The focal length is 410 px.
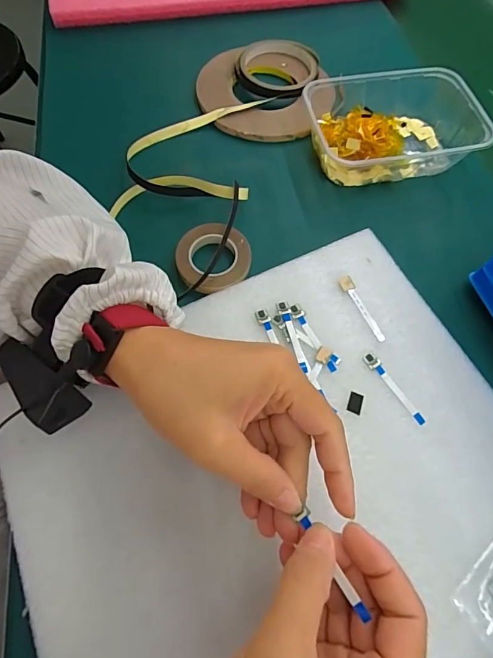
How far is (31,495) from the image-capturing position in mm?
277

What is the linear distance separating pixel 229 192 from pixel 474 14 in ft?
2.068

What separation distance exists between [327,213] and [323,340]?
131 mm

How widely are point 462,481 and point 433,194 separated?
10.26 inches

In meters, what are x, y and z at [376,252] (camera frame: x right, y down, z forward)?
(0.114, -0.071, 0.354)

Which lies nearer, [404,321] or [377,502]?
[377,502]

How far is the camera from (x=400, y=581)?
0.689 ft

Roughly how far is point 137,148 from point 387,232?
0.256 meters

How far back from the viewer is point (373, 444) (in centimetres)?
29.6

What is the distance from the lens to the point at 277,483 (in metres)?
0.225

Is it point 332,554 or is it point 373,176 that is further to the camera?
point 373,176

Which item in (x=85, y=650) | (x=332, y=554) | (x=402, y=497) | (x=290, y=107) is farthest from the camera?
(x=290, y=107)

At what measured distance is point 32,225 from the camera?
0.251m

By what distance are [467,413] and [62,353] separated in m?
0.278

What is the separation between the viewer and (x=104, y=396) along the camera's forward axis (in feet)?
0.953

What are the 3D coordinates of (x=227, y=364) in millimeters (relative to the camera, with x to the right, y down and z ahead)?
(-10, 16, 224)

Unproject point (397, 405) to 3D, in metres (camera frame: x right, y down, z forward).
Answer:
(0.110, 0.051, 0.308)

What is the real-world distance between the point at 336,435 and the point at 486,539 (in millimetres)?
137

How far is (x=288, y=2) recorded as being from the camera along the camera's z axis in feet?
1.633

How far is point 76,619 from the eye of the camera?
25.6 cm

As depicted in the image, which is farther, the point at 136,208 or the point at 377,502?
the point at 136,208

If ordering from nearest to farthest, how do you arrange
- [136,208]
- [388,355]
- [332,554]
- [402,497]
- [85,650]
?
[332,554] → [85,650] → [402,497] → [388,355] → [136,208]

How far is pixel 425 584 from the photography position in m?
0.267
